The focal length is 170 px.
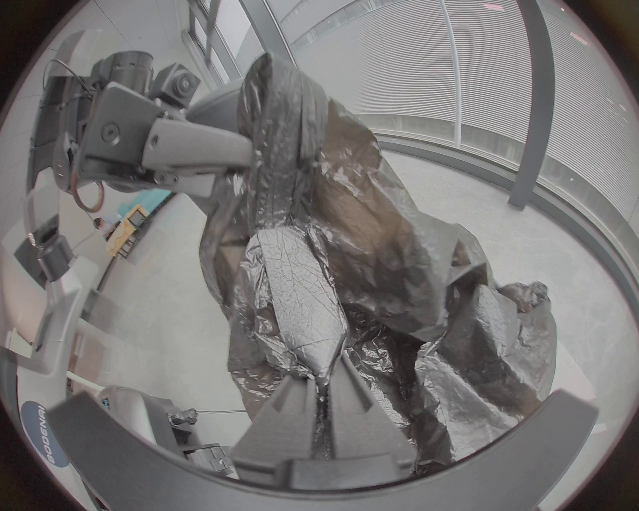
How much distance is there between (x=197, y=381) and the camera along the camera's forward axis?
1.269 feet

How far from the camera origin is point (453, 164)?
21.45 inches

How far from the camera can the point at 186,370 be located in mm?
423

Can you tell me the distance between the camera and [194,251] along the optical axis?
33.80 inches

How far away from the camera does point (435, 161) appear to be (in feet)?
1.989

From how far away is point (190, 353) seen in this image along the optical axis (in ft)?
1.507

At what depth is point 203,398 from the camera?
346 mm

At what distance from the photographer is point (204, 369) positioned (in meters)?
0.411
